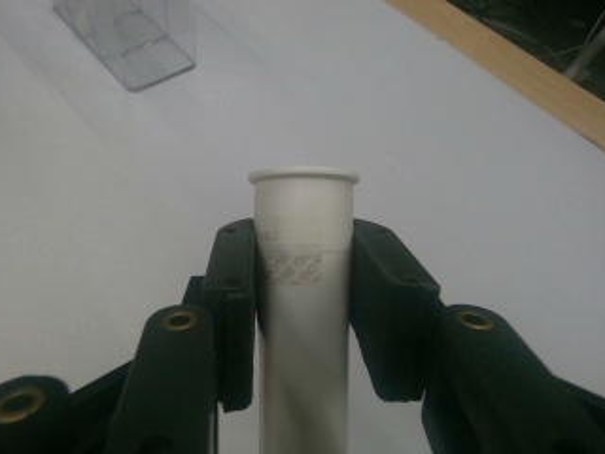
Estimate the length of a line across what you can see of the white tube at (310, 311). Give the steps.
Physical size ~ 1.7 cm
Edge pixels: (263, 311), (346, 311)
Size in the image = 346 - 263 = 83 px
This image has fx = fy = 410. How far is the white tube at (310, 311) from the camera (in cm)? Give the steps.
Distance = focal length * physical size / size in the image = 410 * 1.7 / 83 = 8.4 cm
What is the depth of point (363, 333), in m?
0.08
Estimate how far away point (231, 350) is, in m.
0.07
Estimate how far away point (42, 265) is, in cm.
21.7
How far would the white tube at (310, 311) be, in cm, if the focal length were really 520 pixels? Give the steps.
Distance = focal length * physical size / size in the image = 520 * 1.7 / 83 = 10.7 cm
